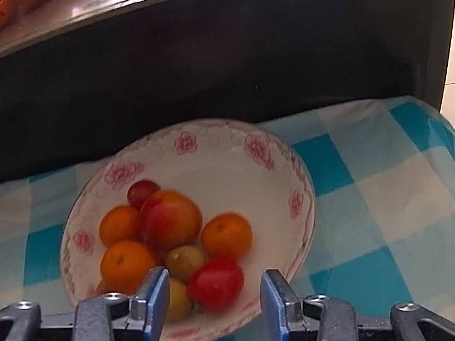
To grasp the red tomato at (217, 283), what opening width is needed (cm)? 2.9 cm
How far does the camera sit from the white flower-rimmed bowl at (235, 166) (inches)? 12.3 in
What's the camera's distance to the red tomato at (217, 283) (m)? 0.235 m
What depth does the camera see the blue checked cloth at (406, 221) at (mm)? 252 mm
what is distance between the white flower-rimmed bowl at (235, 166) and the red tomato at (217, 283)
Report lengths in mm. 107 mm
